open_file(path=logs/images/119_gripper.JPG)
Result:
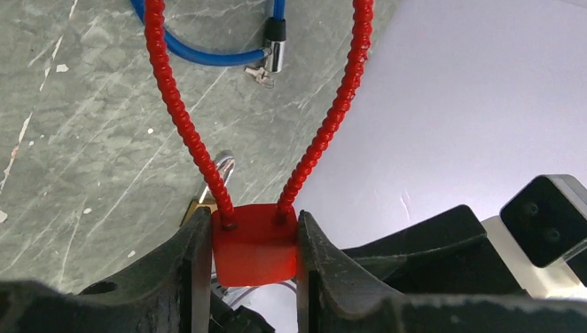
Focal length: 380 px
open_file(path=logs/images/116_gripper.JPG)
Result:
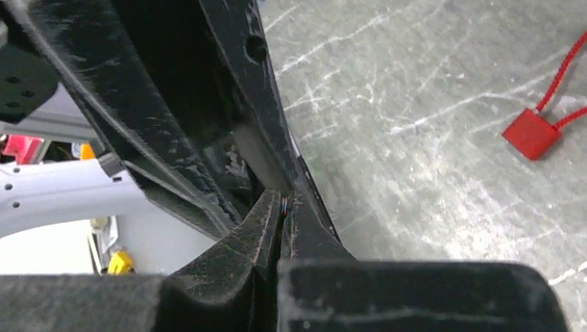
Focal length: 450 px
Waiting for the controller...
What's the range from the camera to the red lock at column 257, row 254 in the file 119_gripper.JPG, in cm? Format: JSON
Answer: {"result_cm": 13.8}
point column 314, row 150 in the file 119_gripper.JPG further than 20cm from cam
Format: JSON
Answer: {"result": false}
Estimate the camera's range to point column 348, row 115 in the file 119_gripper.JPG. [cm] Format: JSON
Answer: {"result_cm": 85.6}
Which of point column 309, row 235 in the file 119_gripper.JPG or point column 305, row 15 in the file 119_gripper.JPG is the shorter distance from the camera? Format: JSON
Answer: {"result": "point column 309, row 235 in the file 119_gripper.JPG"}
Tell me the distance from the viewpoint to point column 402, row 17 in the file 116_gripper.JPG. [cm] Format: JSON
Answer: {"result_cm": 48.1}
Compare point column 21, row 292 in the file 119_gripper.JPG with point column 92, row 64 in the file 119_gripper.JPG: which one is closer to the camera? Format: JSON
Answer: {"result": "point column 21, row 292 in the file 119_gripper.JPG"}
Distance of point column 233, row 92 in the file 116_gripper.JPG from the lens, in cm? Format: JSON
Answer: {"result_cm": 15.7}
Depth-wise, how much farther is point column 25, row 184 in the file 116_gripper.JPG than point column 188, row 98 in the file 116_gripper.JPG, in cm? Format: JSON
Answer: {"result_cm": 26.0}
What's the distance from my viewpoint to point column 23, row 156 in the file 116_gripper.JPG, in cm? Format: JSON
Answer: {"result_cm": 129.5}
